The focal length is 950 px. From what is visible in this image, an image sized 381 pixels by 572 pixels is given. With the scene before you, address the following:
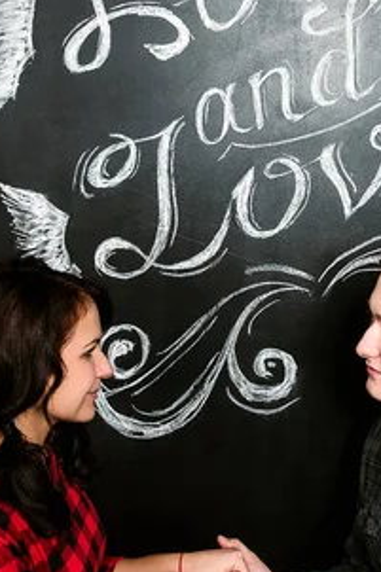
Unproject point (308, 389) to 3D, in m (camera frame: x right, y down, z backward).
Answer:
(0.32, 0.28, -2.63)

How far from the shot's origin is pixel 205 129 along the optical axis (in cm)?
255

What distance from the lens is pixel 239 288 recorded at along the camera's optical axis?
2606mm

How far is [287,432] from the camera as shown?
8.72 feet

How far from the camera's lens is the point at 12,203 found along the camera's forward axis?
103 inches

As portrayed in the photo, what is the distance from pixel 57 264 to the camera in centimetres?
263

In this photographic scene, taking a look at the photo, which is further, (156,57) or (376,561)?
(156,57)

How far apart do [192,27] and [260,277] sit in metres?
0.70

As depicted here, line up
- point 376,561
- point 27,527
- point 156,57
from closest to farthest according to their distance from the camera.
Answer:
point 27,527 < point 376,561 < point 156,57

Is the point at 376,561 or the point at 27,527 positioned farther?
the point at 376,561

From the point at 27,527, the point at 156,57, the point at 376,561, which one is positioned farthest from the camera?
the point at 156,57

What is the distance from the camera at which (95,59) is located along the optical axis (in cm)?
255

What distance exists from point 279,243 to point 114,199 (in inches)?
18.3

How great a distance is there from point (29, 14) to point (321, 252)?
1019 mm

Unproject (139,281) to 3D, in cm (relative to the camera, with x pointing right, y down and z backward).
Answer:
(-14, -1, -263)

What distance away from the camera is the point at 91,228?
103 inches

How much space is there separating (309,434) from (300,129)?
2.76 feet

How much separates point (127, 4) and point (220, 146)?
17.9 inches

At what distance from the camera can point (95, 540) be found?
210 centimetres

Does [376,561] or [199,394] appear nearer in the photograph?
[376,561]

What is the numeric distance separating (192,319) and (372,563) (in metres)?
0.81

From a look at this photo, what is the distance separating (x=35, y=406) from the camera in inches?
76.3

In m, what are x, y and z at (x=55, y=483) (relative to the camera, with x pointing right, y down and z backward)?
(-0.28, 0.41, -2.02)
